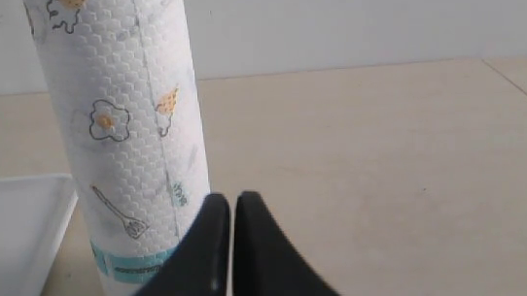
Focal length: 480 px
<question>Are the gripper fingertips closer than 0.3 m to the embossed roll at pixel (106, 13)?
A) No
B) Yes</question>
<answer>B</answer>
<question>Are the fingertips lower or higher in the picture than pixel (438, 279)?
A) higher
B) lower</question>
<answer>A</answer>
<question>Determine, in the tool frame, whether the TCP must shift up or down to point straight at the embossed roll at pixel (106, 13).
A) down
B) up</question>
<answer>B</answer>
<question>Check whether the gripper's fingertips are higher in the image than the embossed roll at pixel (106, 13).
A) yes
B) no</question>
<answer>B</answer>
